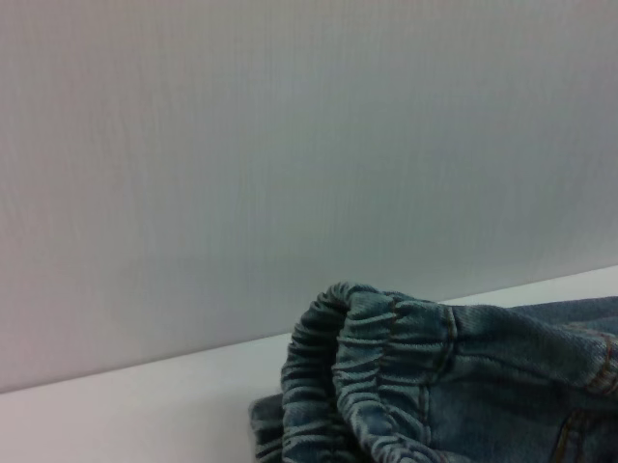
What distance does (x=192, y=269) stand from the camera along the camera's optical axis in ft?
0.906

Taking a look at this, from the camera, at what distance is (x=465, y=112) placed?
27.3 centimetres

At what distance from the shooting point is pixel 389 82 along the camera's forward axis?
0.250 meters

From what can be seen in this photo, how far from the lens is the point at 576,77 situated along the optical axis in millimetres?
283

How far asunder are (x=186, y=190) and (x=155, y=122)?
0.112 feet

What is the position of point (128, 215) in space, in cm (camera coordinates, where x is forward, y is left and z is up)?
(24.8, 7.3, 0.8)

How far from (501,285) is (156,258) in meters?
0.214

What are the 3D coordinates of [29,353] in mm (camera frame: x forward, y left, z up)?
(276, 127, -55)

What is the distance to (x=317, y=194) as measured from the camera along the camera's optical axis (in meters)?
0.273

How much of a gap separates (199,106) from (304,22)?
0.051 meters

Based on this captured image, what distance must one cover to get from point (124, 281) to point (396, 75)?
0.151 meters

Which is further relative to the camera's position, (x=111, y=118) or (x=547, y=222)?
(x=547, y=222)

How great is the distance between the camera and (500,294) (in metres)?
0.364

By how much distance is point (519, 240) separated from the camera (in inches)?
13.52

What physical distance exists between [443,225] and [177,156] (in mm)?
149

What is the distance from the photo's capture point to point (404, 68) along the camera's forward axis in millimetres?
248

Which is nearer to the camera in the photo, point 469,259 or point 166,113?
point 166,113

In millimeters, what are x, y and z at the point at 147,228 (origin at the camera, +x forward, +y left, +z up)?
(254, 67, 3)

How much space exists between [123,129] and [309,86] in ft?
0.246

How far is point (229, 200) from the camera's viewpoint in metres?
0.259
